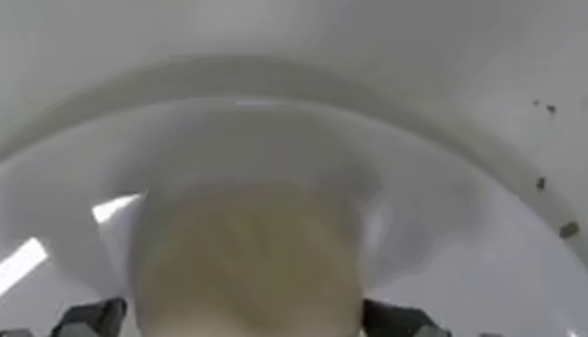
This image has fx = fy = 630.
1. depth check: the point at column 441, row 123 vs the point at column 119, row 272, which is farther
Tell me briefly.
It would be the point at column 441, row 123.
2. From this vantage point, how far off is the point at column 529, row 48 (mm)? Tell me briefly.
Depth: 276mm.
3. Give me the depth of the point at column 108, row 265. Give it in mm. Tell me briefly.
I'd estimate 227mm.
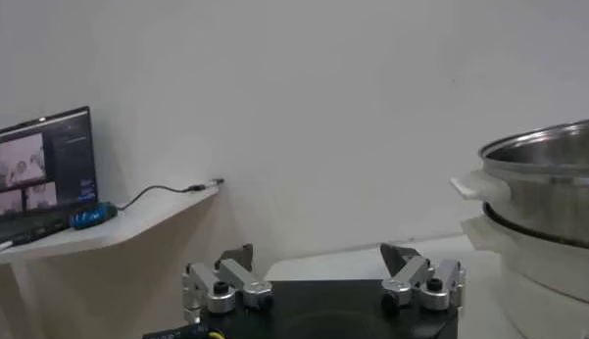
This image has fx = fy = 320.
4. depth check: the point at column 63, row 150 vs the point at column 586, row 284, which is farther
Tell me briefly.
It would be the point at column 63, row 150.
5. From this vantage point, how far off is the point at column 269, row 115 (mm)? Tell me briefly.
Depth: 734mm.
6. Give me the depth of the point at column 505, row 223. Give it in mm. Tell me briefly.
I'd estimate 343mm.
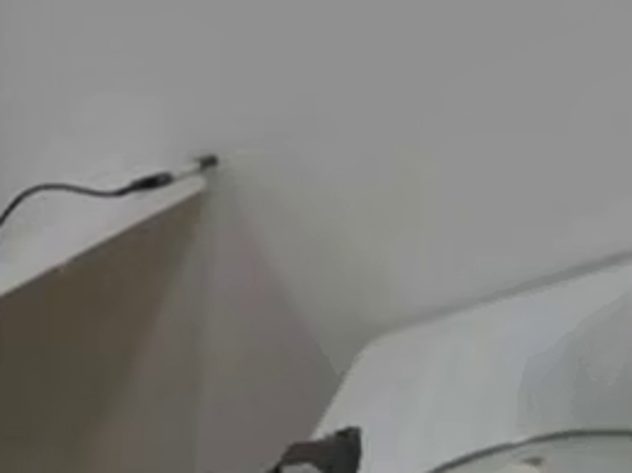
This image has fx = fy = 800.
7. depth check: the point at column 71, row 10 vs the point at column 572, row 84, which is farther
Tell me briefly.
It would be the point at column 71, row 10.
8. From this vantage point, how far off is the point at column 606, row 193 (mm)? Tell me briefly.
Depth: 706mm.
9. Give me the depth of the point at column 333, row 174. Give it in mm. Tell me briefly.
I'd estimate 786mm.
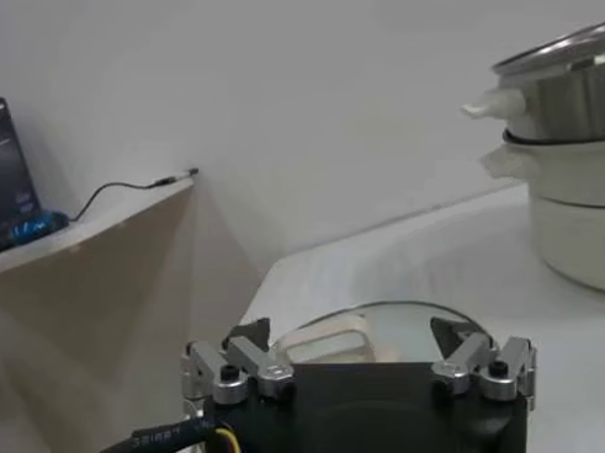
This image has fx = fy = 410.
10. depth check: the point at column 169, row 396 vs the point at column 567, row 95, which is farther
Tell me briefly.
It would be the point at column 169, row 396.
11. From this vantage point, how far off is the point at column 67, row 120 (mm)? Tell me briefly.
Depth: 820mm.
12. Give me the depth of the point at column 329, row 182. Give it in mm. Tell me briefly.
I'd estimate 755mm.
